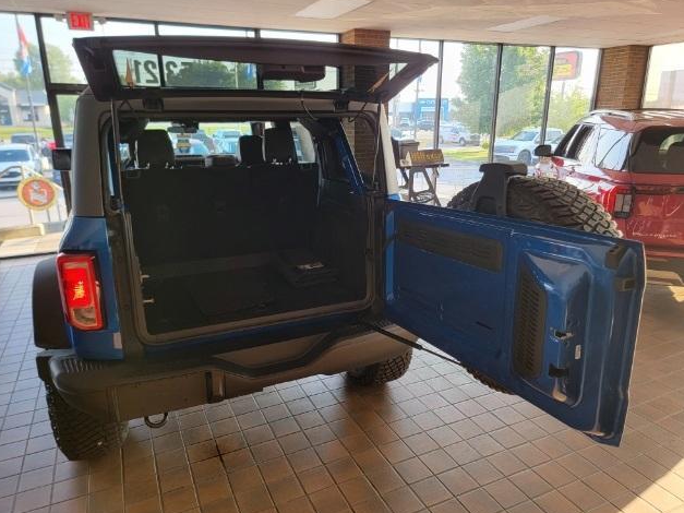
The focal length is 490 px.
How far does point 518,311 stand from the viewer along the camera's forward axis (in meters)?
1.63

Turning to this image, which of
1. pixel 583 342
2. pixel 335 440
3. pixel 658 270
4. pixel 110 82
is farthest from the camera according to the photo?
pixel 658 270

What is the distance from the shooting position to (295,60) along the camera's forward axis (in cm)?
174

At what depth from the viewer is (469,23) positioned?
22.0 ft

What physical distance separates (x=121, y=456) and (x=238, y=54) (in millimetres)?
1937

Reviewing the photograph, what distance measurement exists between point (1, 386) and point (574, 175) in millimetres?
4672

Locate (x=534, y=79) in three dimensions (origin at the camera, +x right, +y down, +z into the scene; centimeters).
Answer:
(374, -345, 947)

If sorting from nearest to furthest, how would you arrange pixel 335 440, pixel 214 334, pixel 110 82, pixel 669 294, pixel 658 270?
pixel 110 82, pixel 214 334, pixel 335 440, pixel 658 270, pixel 669 294

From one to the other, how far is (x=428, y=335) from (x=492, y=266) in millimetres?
528

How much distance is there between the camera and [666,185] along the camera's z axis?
3.63 m

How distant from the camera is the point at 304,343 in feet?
7.00

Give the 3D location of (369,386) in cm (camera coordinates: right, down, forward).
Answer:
(16, 79, 294)

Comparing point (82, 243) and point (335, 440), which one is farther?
point (335, 440)

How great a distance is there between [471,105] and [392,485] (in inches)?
328

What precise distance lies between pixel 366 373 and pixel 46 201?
5355 millimetres

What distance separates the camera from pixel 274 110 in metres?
2.10

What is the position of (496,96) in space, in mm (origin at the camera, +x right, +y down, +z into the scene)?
(2915, -3008, 9150)

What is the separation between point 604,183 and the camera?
3.87 m

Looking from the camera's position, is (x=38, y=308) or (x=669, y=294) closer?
(x=38, y=308)

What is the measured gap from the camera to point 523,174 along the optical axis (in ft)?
6.60

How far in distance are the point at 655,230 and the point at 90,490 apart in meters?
4.03

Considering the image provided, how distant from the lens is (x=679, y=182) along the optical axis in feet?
11.9
